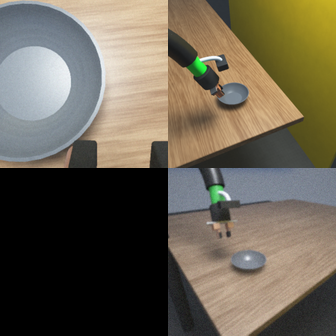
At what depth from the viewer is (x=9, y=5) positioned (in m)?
0.199

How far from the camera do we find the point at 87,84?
0.205 metres

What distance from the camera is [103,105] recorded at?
0.218 m

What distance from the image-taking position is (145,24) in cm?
23.0

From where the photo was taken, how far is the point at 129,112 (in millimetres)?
216

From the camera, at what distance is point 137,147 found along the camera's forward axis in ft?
0.692

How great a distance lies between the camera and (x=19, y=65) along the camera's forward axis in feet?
0.727

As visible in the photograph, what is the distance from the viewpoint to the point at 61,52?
0.221 metres

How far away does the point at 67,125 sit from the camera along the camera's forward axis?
19.8 centimetres
